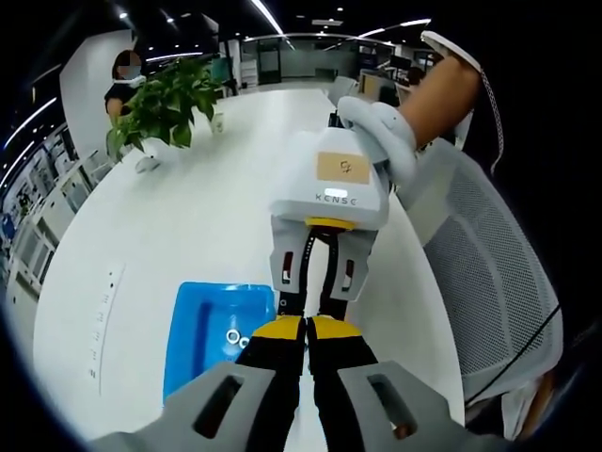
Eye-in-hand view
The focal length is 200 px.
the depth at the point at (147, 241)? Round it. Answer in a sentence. In this image, the depth of the point at (147, 241) is roughly 32 centimeters.
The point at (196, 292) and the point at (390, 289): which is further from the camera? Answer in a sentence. Between the point at (196, 292) and the point at (390, 289), the greater distance from the camera belongs to the point at (390, 289).
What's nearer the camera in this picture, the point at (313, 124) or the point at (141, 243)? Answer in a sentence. The point at (313, 124) and the point at (141, 243) differ in depth, and the closer of them is the point at (141, 243).
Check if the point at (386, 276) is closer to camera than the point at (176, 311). No.
